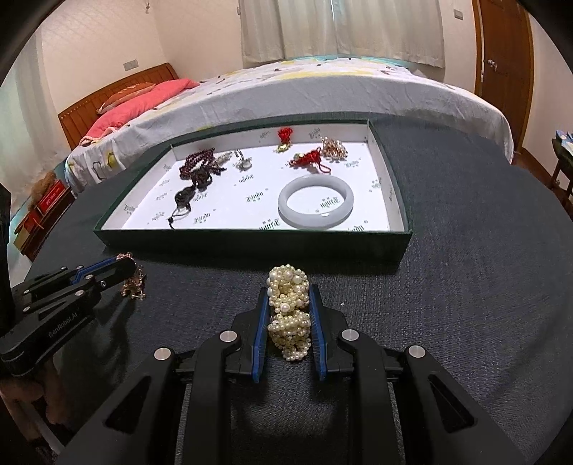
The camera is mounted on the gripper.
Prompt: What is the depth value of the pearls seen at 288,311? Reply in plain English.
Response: About 103 mm.

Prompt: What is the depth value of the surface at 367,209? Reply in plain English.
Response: About 183 mm.

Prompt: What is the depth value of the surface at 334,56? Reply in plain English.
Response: About 1213 mm.

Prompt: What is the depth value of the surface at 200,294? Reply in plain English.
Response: About 153 mm.

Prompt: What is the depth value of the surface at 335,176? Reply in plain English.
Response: About 223 mm.

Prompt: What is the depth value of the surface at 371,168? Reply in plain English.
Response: About 224 mm.

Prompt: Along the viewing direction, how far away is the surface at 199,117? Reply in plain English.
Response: Around 505 mm.

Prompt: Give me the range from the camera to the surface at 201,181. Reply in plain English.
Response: It's roughly 245 mm from the lens.

